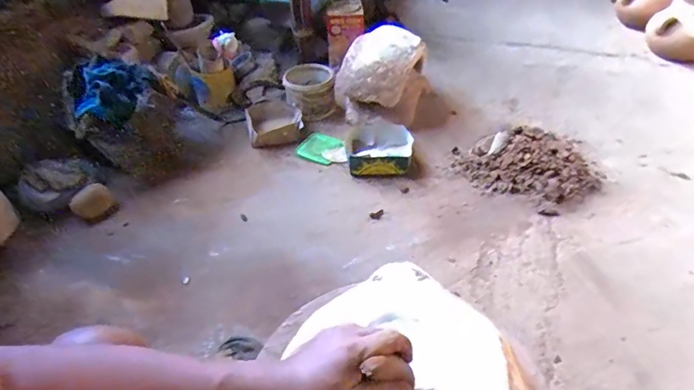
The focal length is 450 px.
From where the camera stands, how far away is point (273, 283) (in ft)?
3.878

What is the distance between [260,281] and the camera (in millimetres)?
1189

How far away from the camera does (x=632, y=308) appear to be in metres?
1.014

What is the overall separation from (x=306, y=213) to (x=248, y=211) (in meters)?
0.183

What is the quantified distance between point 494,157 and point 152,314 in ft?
3.434

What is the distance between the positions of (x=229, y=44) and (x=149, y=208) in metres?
0.647

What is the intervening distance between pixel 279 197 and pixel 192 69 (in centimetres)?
63.7

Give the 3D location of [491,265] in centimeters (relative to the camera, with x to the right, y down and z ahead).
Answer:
(35.7, 17.3, 110.1)

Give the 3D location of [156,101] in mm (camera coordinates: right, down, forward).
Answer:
(-629, -311, 1477)

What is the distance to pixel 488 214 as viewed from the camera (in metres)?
1.251

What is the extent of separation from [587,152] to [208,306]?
3.972 feet

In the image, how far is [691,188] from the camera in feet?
4.169

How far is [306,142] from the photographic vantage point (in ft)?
4.881

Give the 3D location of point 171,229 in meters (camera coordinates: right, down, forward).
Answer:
(-0.522, 0.104, 1.329)

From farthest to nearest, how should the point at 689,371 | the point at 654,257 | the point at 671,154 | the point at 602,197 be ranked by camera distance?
the point at 671,154
the point at 602,197
the point at 654,257
the point at 689,371

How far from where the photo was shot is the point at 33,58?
1.150 metres

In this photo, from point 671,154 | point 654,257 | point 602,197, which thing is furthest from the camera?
point 671,154

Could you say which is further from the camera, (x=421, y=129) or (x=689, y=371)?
(x=421, y=129)

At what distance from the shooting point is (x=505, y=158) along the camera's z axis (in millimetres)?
1324

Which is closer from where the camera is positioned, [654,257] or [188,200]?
[654,257]

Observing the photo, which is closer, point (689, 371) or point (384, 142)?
point (689, 371)

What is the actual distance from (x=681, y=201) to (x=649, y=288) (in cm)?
33.7

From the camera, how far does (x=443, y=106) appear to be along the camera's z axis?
1.600 m
